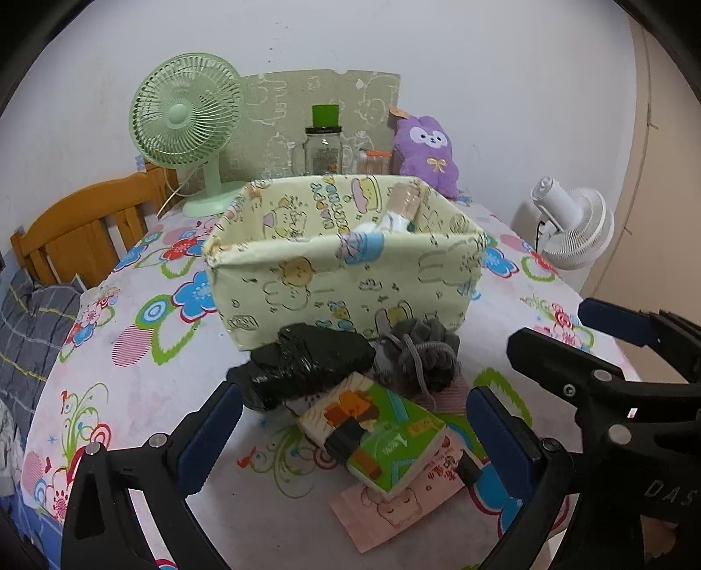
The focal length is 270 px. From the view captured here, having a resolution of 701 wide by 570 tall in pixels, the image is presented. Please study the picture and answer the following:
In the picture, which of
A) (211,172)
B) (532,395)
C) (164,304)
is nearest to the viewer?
(532,395)

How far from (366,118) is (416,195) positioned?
16.38 inches

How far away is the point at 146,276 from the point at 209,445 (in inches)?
13.30

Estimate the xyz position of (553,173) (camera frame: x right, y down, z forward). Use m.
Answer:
(0.681, -0.451, 0.645)

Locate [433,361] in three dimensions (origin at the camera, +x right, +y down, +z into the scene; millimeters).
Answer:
(52, 36, 168)

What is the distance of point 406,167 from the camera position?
515mm

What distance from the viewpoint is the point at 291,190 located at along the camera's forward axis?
0.263 metres

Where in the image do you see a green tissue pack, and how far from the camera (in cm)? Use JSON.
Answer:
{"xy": [381, 438], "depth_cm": 13.3}

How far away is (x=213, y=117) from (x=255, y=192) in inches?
8.87

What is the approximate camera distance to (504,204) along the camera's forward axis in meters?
0.714

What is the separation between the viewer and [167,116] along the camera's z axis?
266 mm

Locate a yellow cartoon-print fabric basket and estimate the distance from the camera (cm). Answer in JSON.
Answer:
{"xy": [345, 280], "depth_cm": 17.5}

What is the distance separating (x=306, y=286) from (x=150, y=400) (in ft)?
0.540

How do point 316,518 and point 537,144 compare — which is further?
point 537,144

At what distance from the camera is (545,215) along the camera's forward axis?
601 millimetres

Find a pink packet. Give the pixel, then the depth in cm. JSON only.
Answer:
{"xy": [394, 504], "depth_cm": 12.0}

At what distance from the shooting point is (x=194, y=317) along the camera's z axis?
241mm

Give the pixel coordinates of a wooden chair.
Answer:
(83,223)

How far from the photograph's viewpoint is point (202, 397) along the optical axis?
17.6 centimetres

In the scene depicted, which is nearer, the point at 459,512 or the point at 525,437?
the point at 525,437

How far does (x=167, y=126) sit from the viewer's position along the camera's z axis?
0.914 ft
